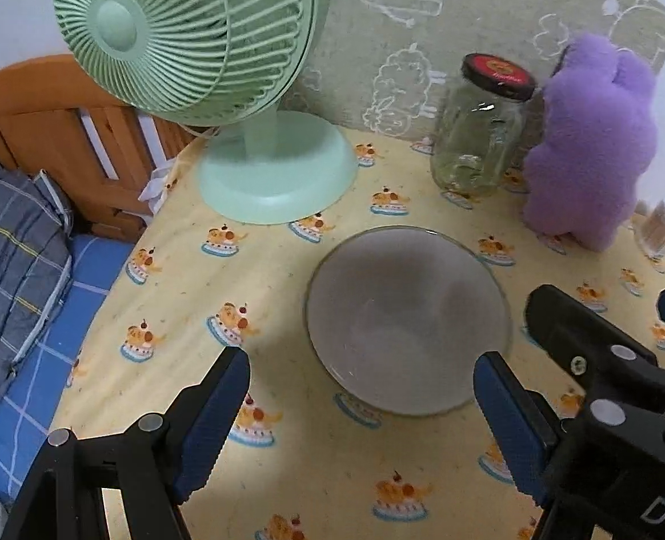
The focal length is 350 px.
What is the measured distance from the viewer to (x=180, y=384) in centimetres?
24.0

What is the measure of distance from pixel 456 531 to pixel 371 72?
446 mm

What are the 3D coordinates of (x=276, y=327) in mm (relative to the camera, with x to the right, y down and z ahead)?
(-44, 45, 269)

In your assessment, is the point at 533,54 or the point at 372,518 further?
the point at 533,54

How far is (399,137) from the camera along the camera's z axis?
1.323 feet

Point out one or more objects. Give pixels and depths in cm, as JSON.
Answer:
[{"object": "yellow cake-print tablecloth", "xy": [333, 488], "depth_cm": 20.4}, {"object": "grey bowl", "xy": [408, 320], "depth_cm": 24.5}]

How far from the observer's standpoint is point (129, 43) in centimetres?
14.4

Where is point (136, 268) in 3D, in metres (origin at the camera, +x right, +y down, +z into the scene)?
(-0.183, 0.000, 0.291)

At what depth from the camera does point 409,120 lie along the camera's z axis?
0.394m

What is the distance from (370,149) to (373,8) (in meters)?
0.164

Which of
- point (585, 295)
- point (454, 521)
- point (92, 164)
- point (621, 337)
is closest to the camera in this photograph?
point (621, 337)

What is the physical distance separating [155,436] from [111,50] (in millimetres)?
210

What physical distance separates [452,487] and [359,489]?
0.217ft

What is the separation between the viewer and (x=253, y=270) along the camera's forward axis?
0.297 m

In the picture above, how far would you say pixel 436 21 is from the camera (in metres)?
0.283

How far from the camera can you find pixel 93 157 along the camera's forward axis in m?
0.572

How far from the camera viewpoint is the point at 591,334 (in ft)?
0.247

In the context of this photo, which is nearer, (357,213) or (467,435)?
(467,435)
